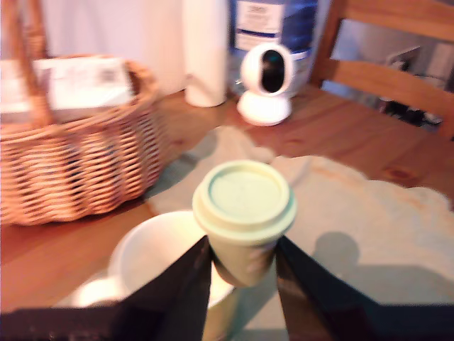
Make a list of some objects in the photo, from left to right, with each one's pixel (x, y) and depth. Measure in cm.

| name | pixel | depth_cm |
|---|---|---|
| wicker basket | [51, 170] | 26.9 |
| white mug | [153, 245] | 22.6 |
| white cylindrical bottle | [205, 22] | 47.8 |
| white security camera | [267, 70] | 47.1 |
| blue plastic container | [291, 23] | 49.9 |
| beige cloth | [392, 243] | 31.8 |
| wooden chair | [433, 18] | 59.8 |

